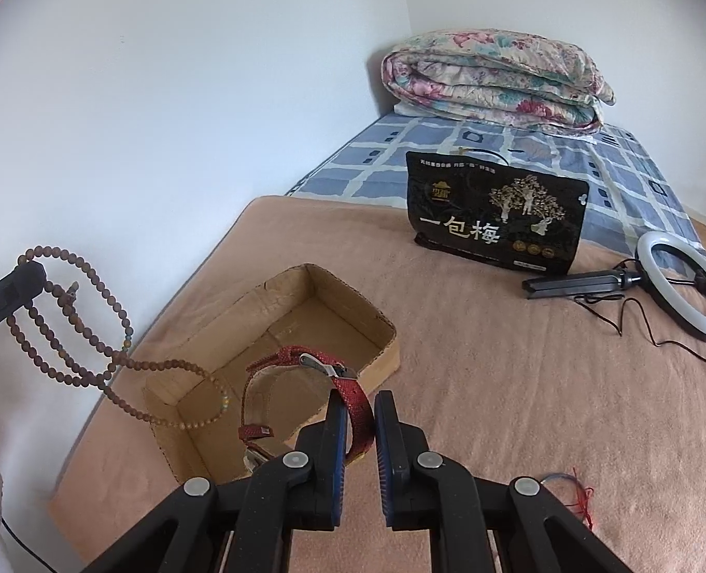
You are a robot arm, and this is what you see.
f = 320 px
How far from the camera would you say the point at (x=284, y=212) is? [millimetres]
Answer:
Roughly 591 millimetres from the viewpoint.
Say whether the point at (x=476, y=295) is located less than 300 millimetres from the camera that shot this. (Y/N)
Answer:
N
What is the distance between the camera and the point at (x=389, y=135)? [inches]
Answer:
Depth: 34.5 inches.
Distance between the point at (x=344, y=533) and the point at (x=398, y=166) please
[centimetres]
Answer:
Roughly 70.5 centimetres.
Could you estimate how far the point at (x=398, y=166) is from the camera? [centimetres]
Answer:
Approximately 70.4 centimetres.
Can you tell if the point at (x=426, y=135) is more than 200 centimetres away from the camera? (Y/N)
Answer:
N
